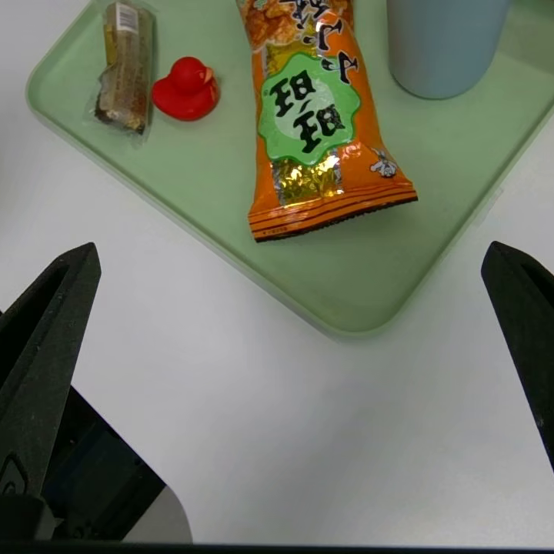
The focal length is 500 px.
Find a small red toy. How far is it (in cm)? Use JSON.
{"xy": [185, 91], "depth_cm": 37.0}
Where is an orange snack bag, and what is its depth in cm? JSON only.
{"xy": [329, 175], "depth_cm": 31.7}
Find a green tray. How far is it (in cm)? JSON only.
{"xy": [343, 271], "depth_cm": 33.1}
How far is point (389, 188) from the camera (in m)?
0.311
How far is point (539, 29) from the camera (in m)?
0.340
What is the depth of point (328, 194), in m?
0.322
